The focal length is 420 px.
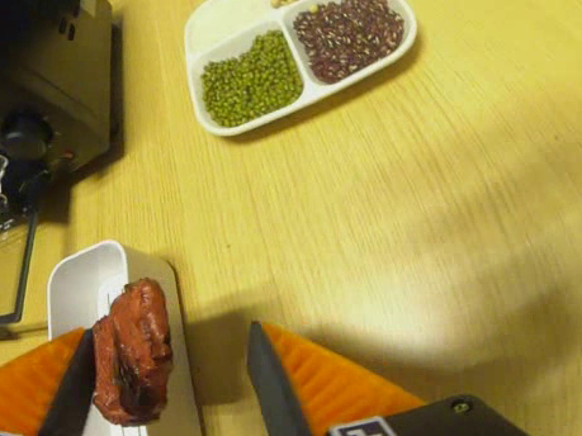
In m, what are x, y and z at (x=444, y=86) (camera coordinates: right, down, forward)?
(0.088, -0.074, 0.201)

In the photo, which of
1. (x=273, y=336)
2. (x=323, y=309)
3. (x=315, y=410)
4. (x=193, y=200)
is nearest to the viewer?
(x=315, y=410)

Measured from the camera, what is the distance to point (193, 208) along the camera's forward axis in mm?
247

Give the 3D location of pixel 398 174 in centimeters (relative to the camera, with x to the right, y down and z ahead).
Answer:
(5.5, -2.3, 19.9)

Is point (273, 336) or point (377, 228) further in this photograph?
point (377, 228)

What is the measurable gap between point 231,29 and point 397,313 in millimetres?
241

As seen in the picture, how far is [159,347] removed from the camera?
4.98 inches

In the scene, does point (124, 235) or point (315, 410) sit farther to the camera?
point (124, 235)

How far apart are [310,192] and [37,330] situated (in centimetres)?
25.5

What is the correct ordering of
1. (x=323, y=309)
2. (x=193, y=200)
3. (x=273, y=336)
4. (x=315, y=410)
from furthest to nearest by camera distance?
1. (x=193, y=200)
2. (x=323, y=309)
3. (x=273, y=336)
4. (x=315, y=410)

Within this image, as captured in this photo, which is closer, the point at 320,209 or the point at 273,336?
the point at 273,336

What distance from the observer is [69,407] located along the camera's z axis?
0.09m

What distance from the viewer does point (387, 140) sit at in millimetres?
207

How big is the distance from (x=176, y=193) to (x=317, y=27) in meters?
0.15

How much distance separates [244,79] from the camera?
0.25 meters

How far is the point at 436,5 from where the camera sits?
8.40 inches

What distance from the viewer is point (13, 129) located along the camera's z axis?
0.22 meters

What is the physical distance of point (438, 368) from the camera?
0.530 ft

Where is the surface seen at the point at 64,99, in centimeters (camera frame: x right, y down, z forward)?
(-15.9, -9.5, 24.3)

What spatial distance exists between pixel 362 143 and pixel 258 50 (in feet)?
0.36

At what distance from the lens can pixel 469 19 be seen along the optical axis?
20.2 centimetres

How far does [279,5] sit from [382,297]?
0.22m

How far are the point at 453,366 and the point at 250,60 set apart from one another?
0.24 metres
